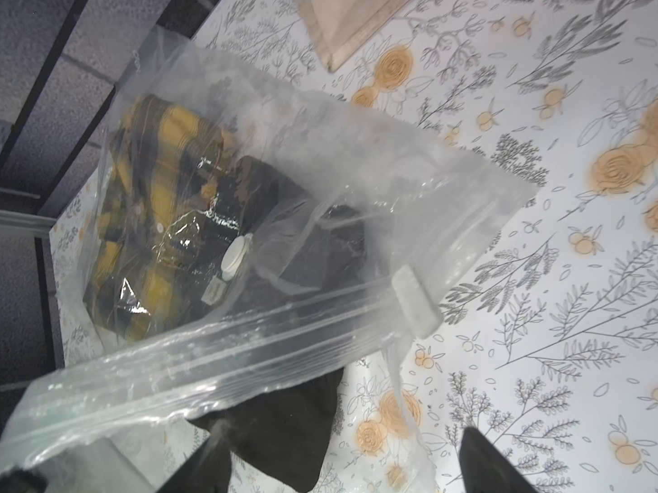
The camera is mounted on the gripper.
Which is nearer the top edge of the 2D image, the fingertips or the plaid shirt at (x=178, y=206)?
The plaid shirt at (x=178, y=206)
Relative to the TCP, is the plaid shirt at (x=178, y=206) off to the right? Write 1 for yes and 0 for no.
0
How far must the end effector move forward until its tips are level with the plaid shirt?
Around 0.322 m
